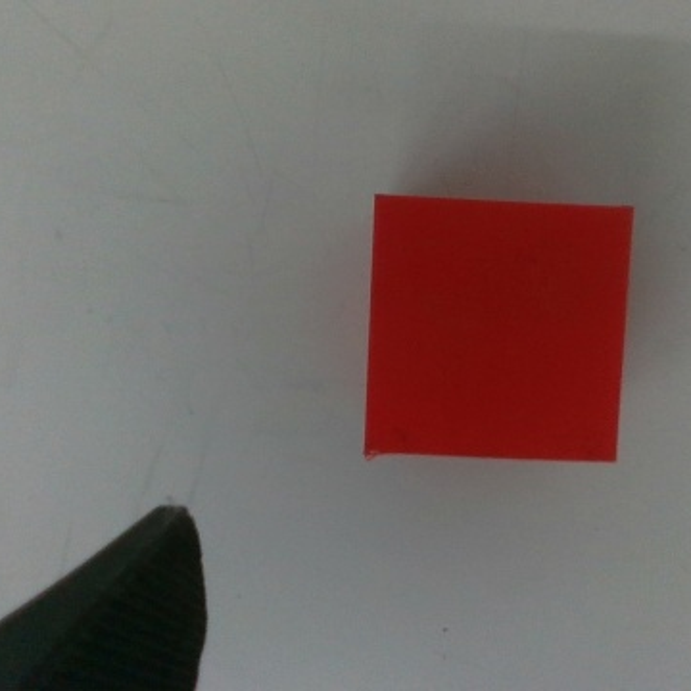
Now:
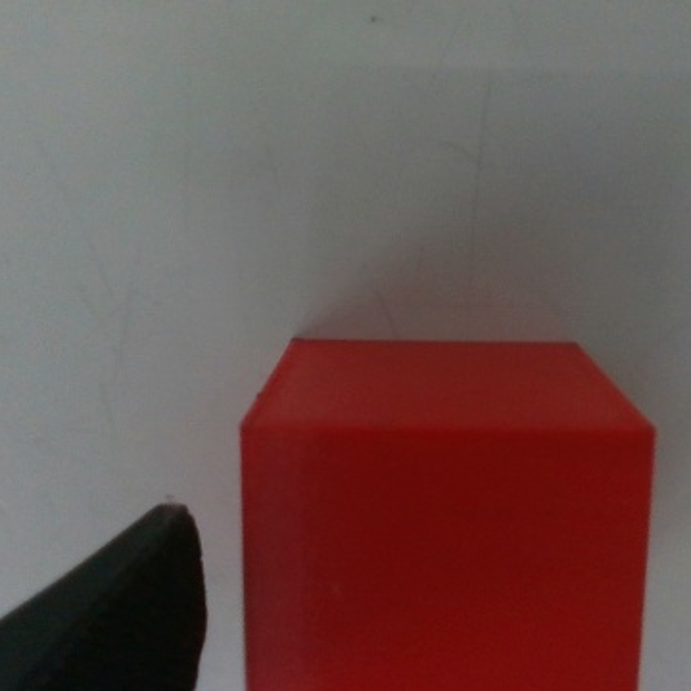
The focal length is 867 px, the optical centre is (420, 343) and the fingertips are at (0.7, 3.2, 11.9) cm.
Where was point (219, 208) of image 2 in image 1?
[339, 116]
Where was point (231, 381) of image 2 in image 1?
[340, 240]
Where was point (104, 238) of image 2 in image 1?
[259, 134]
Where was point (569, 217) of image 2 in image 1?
[578, 131]
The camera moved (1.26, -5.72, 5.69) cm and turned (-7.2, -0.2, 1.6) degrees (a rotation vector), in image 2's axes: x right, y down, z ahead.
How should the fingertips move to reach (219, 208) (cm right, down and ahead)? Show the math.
In image 1: (339, 116)
Lens distortion: small
With the camera's turn undone = (339, 116) rotated by (7.2, 0.2, -1.6) degrees = (331, -2)
Parallax in y = -2 - 208 = -210 px
Pixels from centre = -2 - 343 = -345 px
Depth = (focal length * move down - pixels from centre * move ahead) / parallax = (867 * (-5.72) - (-345) * 5.69) / (-210) = (-4959.24 - (-1963.05)) / (-210) = -2996.19 / (-210) = 14.3 cm
Right of the camera = (x - centre x) * depth / focal length = (219 - 420) * 14.3 / 867 = -3.3 cm
Down from the camera = (y - centre y) * depth / focal length = (208 - 343) * 14.3 / 867 = -2.2 cm
Offset = (right, down, depth) - fingertips = (-3.3, -2.2, 14.3) - (0.7, 3.2, 11.9) = (-4.0, -5.4, 2.4) cm
Between the fingers? no
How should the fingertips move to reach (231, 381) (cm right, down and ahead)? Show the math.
In image 1: (340, 240)
Lens distortion: small
With the camera's turn undone = (340, 240) rotated by (7.2, 0.2, -1.6) degrees = (337, 130)
Parallax in y = 130 - 381 = -251 px
Pixels from centre = 130 - 343 = -213 px
Depth = (focal length * move down - pixels from centre * move ahead) / parallax = (867 * (-5.72) - (-213) * 5.69) / (-251) = (-4959.24 - (-1211.97)) / (-251) = -3747.27 / (-251) = 14.9 cm
Right of the camera = (x - centre x) * depth / focal length = (231 - 420) * 14.9 / 867 = -3.2 cm
Down from the camera = (y - centre y) * depth / focal length = (381 - 343) * 14.9 / 867 = 0.7 cm
Offset = (right, down, depth) - fingertips = (-3.2, 0.7, 14.9) - (0.7, 3.2, 11.9) = (-3.9, -2.5, 3.0) cm
Between the fingers? no
